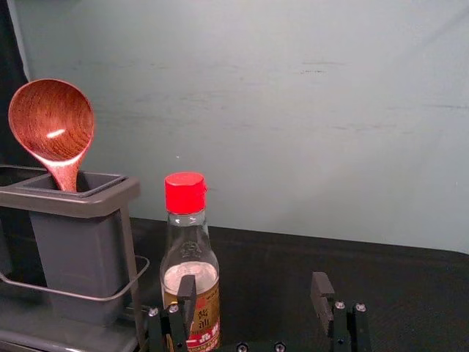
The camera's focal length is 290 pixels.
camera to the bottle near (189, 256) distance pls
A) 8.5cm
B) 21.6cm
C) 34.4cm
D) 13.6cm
B) 21.6cm
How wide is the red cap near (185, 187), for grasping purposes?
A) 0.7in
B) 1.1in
B) 1.1in
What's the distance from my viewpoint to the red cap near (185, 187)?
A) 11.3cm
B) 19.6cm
B) 19.6cm
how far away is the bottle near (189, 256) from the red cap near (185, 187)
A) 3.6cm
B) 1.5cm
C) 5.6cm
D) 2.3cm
C) 5.6cm
